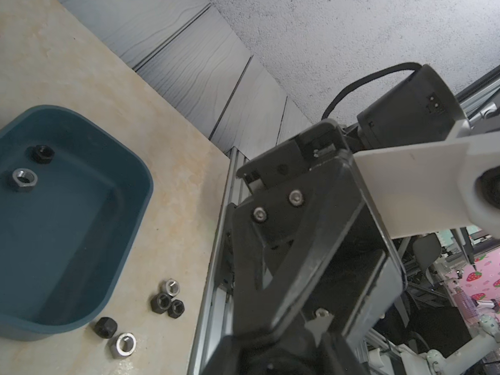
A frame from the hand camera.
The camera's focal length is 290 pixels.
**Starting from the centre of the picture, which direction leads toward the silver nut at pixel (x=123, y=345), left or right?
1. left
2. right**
1

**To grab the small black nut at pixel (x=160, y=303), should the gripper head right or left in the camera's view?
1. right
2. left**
2

